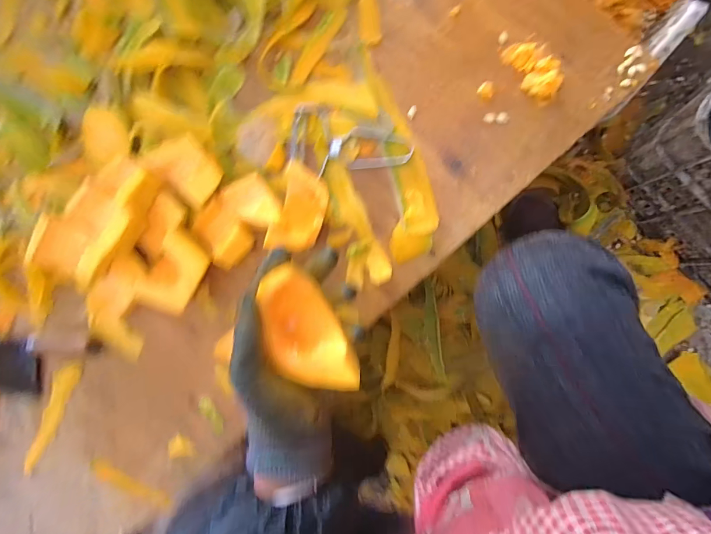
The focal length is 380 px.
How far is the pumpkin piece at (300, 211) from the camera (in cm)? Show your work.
Edges: (296, 160), (271, 249)
Physical size ≈ 10.7 cm
Size in the image = √((296 − 271)² + (249 − 160)²) = 92 px
Distance from the camera = focal length × physical size ÷ size in the image = 380 × 10.7 ÷ 92 = 44.2 cm
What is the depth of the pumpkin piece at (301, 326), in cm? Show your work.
Edges: (280, 264), (342, 391)
Physical size ≈ 11.3 cm
Size in the image = √((342 − 280)² + (391 − 264)²) = 141 px
Distance from the camera = focal length × physical size ÷ size in the image = 380 × 11.3 ÷ 141 = 30.5 cm
